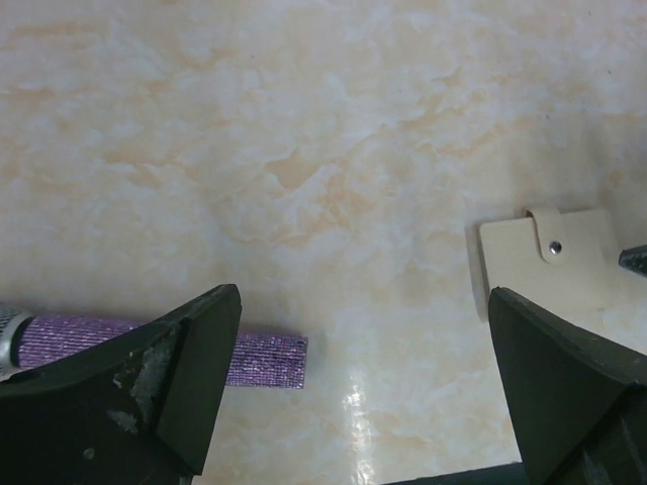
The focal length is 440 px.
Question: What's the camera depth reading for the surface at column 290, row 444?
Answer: 32.2 centimetres.

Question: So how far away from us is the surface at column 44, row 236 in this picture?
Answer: 34.2 centimetres.

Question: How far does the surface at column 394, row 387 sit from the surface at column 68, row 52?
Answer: 36.2 centimetres.

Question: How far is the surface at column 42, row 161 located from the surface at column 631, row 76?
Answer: 47.6 centimetres.

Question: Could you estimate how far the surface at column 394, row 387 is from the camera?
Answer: 32.4 centimetres.

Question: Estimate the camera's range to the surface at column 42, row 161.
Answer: 34.8 centimetres.

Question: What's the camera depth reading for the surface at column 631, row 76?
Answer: 34.1 centimetres.

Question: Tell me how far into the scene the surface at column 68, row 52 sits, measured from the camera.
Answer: 35.6 centimetres.

